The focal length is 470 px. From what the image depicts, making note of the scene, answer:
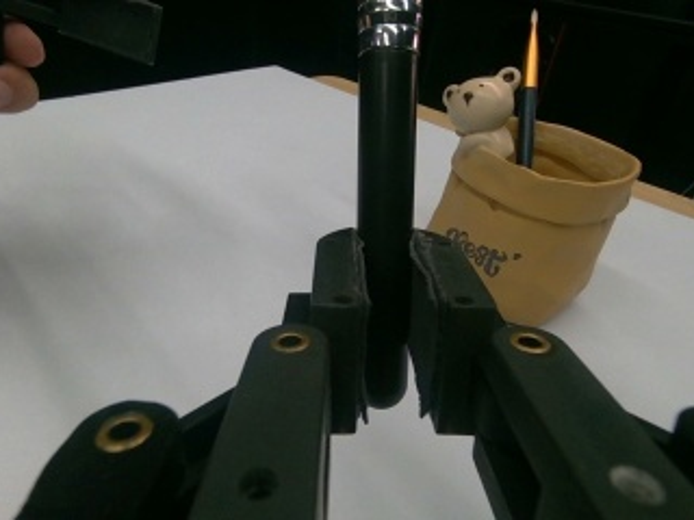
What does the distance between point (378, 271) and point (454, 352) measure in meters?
0.02

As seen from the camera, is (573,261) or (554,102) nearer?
(573,261)

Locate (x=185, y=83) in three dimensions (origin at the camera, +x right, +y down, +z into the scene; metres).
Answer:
(-0.175, -0.192, 0.508)

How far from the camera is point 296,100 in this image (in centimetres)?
48.8

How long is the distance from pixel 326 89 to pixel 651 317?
1.336 ft

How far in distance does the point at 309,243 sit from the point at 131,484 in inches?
9.07

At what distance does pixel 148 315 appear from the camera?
0.21 m

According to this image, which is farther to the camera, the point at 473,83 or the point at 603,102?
the point at 603,102

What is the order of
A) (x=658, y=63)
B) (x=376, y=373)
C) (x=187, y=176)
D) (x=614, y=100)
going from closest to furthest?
(x=376, y=373), (x=187, y=176), (x=658, y=63), (x=614, y=100)

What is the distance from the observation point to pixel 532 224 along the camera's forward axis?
0.19m

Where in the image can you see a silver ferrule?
[389, 27]

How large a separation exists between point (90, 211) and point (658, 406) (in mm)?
310

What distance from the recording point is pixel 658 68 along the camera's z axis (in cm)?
137.7

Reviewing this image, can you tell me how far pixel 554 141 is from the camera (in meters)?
0.24

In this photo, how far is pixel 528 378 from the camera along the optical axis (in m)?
0.06

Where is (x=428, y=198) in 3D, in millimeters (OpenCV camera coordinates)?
(57, -44, 333)

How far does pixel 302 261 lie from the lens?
0.847 feet

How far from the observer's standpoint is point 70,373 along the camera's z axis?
0.18 m
